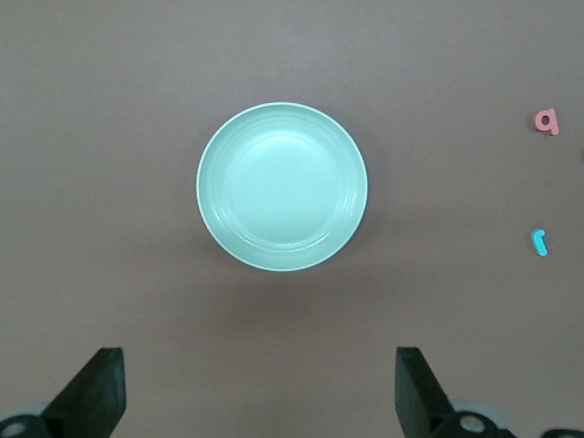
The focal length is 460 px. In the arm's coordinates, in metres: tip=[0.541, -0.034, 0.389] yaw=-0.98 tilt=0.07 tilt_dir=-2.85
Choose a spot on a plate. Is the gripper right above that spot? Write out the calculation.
Plate: at (282, 181)
Spot straight below the gripper: (288, 186)
Gap right in the image: about -0.006 m
Gap up in the image: about 0.007 m
Image right, in the arm's axes = (cos(yaw), sin(yaw)) = (cos(-0.98), sin(-0.98)) = (0.557, -0.830)
Image up, in the arm's axes = (-sin(yaw), cos(yaw)) = (0.830, 0.557)
Move = gap right * image right + gap up * image up = -0.006 * (0.557, -0.830) + 0.007 * (0.830, 0.557) = (0.002, 0.009) m
Goal = tip + move = (0.541, -0.034) + (0.002, 0.009) = (0.543, -0.025) m
Distance to move = sqrt(0.002^2 + 0.009^2) = 0.009 m
Lined up (within 0.02 m)? 0.009 < 0.02, so yes
